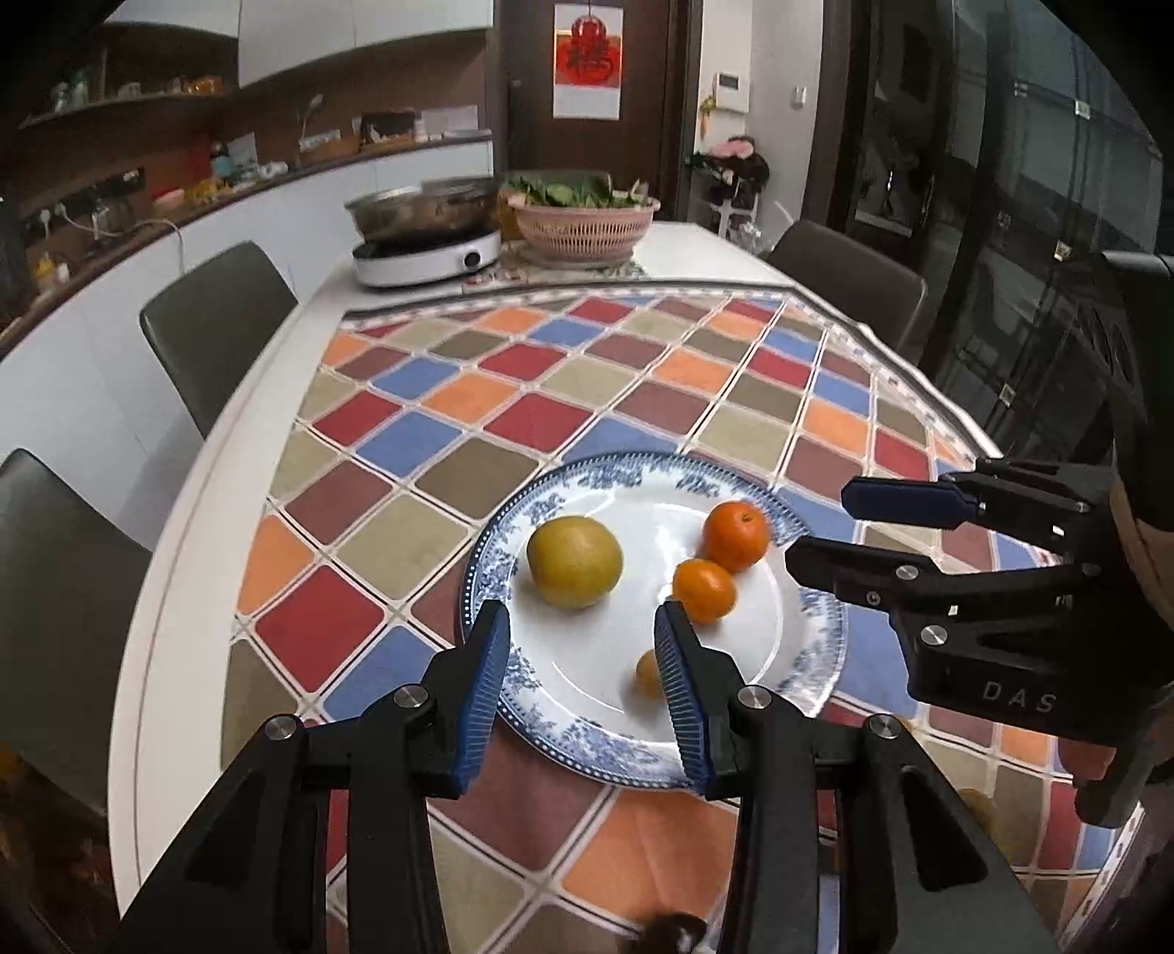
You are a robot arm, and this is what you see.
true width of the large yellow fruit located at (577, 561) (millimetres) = 46
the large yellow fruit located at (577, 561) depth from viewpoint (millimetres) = 215
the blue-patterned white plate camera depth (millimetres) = 202
